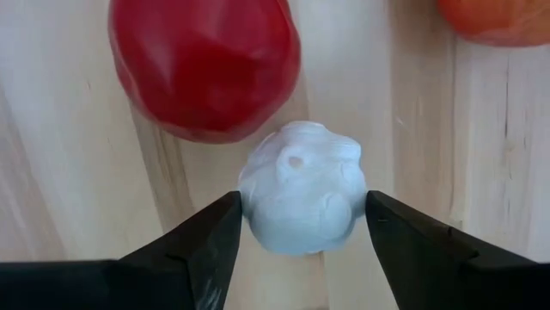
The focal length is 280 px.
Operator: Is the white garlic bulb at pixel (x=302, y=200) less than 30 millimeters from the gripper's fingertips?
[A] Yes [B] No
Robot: [A] Yes
